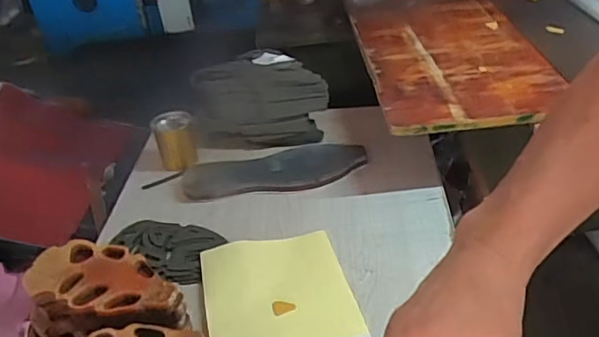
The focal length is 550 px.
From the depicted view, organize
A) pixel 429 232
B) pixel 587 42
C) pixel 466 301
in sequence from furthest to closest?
pixel 587 42 > pixel 429 232 > pixel 466 301

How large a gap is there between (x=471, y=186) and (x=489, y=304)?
0.748m

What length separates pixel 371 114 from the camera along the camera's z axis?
119.7cm

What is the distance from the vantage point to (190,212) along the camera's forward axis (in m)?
0.960

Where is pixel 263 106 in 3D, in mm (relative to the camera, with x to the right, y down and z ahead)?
(-70, -119, 1060)

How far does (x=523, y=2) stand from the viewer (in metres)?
1.294

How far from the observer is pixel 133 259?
730 millimetres

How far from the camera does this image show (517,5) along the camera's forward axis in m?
1.296

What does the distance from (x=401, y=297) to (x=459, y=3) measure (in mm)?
800

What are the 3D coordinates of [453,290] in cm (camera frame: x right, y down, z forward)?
(10.0, 7.9, 35.6)

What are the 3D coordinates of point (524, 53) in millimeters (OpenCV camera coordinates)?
(425, -216, 1038)

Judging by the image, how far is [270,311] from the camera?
754mm

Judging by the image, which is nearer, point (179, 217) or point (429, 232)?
point (429, 232)

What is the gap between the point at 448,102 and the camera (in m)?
0.917

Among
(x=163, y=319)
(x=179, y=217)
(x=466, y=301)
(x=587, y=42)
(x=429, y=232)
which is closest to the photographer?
(x=466, y=301)

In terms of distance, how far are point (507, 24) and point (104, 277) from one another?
0.930 meters

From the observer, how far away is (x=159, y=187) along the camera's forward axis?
105.5 centimetres

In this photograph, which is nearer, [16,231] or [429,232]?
[429,232]

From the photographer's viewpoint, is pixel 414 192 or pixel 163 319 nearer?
pixel 163 319

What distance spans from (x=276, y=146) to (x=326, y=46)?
33.6 centimetres

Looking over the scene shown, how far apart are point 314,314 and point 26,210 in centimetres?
131.2

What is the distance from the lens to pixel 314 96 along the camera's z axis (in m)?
1.081

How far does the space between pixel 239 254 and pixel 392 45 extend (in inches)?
22.00
